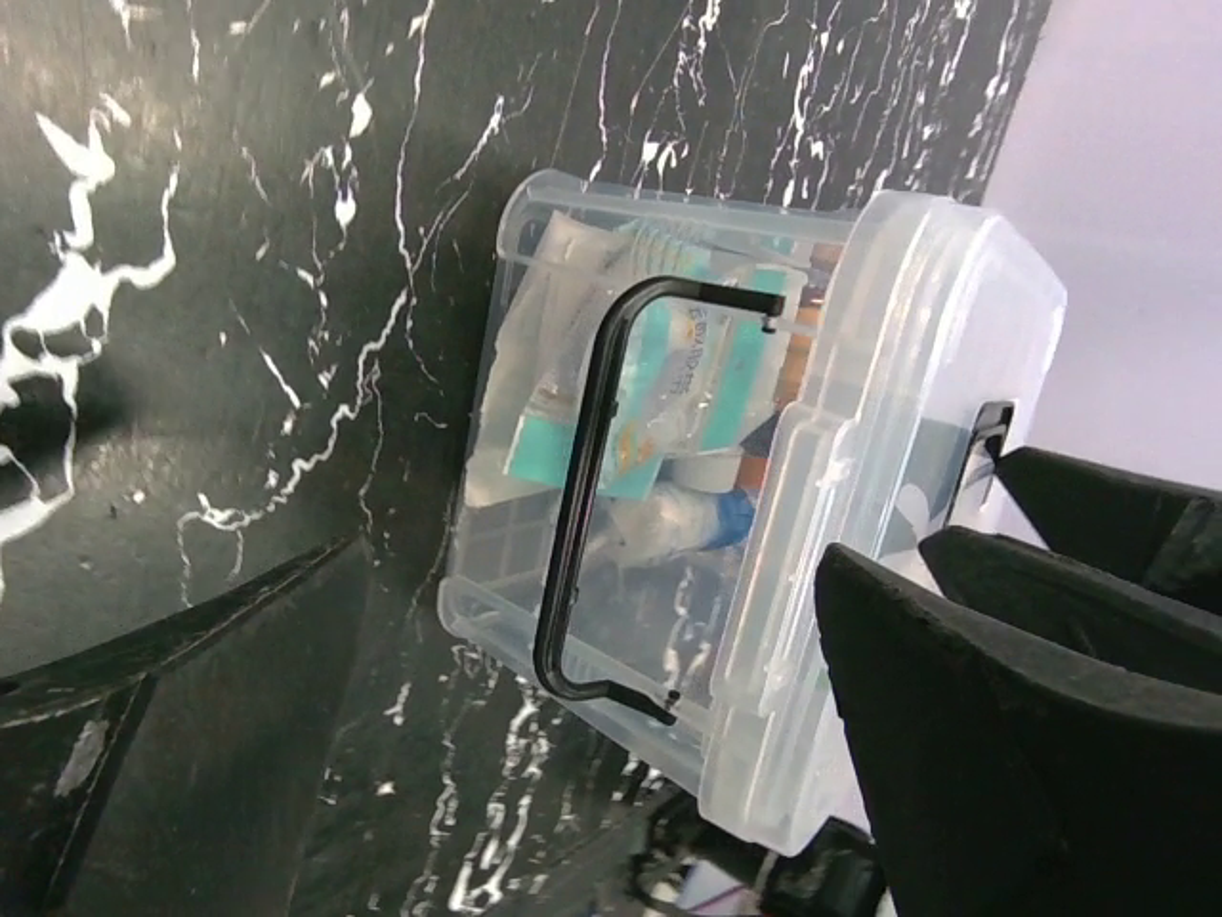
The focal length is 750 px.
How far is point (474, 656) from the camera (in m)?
0.282
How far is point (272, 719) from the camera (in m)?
0.106
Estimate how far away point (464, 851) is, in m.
0.320
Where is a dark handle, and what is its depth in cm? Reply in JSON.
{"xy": [596, 411], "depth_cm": 16.9}
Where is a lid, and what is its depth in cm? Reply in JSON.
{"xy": [944, 306], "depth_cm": 14.8}
